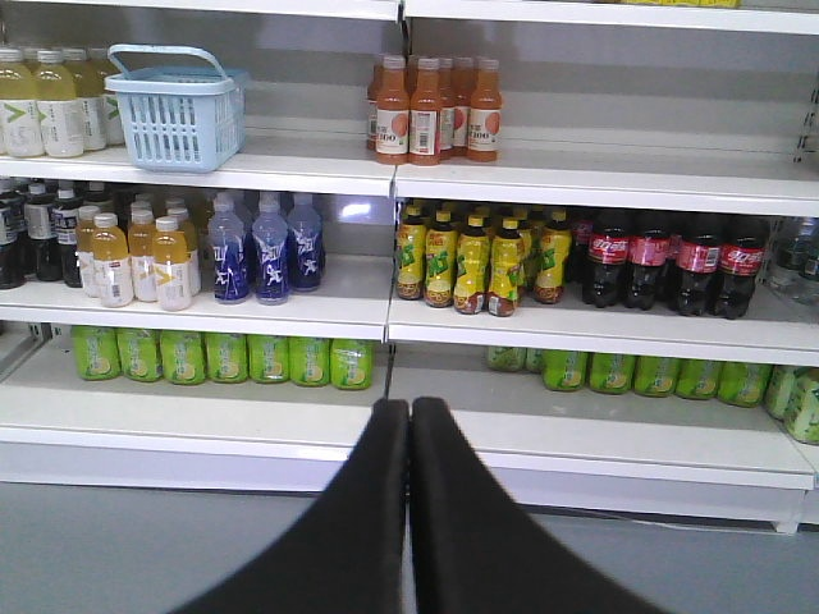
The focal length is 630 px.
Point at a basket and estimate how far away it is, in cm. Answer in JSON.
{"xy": [181, 111], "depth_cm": 107.9}
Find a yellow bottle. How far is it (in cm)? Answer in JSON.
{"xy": [141, 229], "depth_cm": 126.8}
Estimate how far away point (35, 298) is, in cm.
131.8
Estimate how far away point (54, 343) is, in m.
1.634
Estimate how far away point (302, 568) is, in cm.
6.5
